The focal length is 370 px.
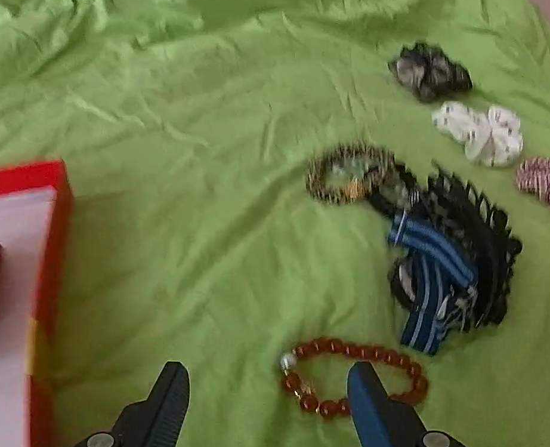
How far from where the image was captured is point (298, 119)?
11.87 inches

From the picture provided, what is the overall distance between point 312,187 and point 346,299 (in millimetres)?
87

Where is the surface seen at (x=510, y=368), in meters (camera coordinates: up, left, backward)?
(-0.074, -0.131, -0.160)

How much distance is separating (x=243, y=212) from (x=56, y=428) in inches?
6.08

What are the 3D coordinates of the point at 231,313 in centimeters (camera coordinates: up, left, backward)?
(-4.2, 2.1, -16.9)

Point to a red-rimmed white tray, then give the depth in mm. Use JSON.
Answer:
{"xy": [49, 258], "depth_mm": 157}

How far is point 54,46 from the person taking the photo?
36.1cm

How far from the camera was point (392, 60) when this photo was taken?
1.351 ft

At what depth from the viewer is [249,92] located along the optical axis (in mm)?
330

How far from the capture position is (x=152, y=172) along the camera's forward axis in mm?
239

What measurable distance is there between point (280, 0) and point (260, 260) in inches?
14.95

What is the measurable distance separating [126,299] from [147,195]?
7.8 cm

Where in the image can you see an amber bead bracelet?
[321,347]

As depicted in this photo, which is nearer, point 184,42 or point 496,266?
point 496,266

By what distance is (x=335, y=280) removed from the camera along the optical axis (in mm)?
188

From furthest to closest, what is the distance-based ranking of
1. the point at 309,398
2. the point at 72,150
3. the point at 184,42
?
the point at 184,42 > the point at 72,150 > the point at 309,398

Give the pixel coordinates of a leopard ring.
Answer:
[346, 171]

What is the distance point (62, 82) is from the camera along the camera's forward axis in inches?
13.53

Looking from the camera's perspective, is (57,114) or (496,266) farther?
(57,114)

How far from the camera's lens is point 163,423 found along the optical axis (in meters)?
0.080
